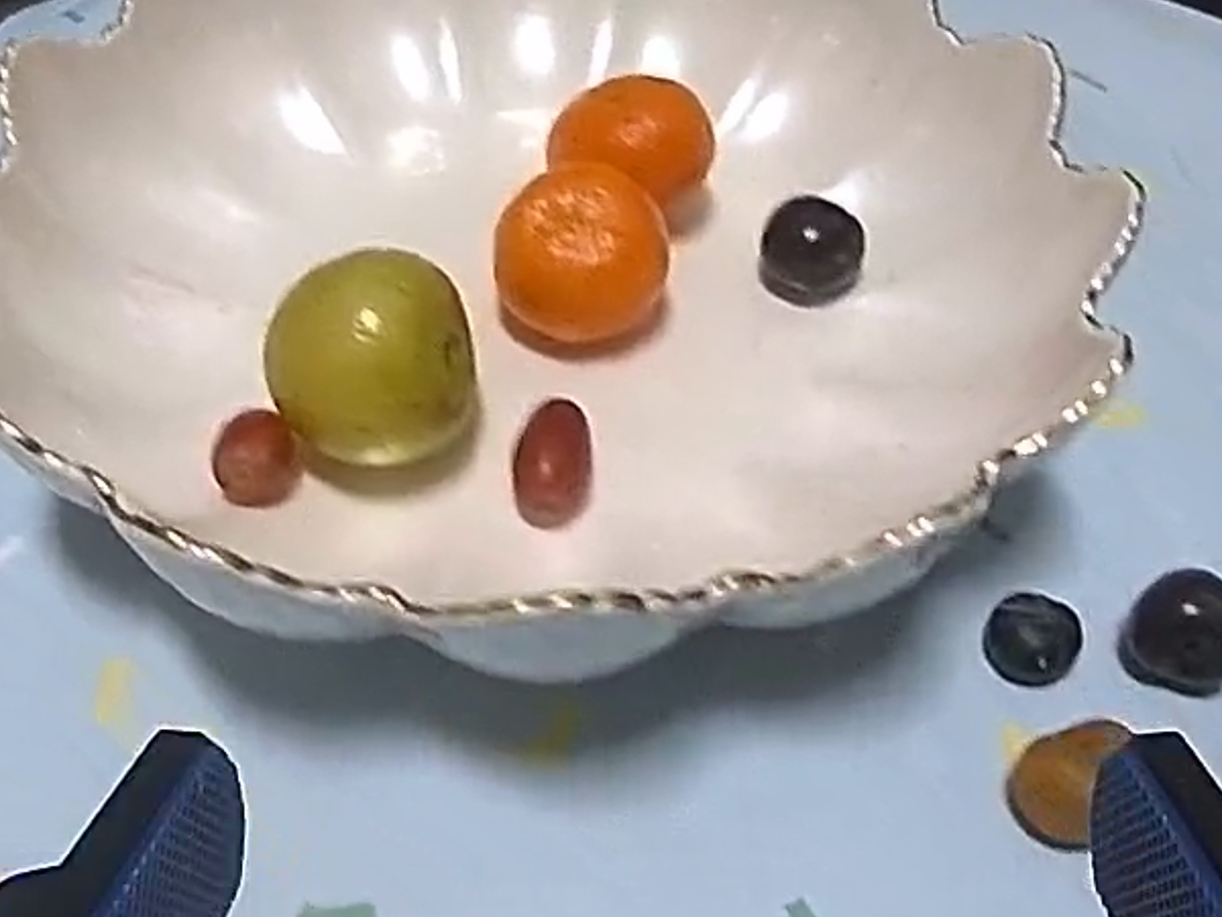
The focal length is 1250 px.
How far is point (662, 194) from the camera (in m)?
0.33
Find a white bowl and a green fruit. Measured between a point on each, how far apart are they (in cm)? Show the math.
White bowl: pixel (194, 170), depth ~ 33.0 cm
Green fruit: pixel (371, 357), depth ~ 25.5 cm
Offset across the image ~ 9.1 cm
Depth offset = 33.0 - 25.5 = 7.5 cm
Straight-line distance = sqrt(offset across the image**2 + depth offset**2) = sqrt(9.1**2 + 7.5**2) = 11.8 cm
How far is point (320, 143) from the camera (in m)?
0.36
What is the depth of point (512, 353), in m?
0.31
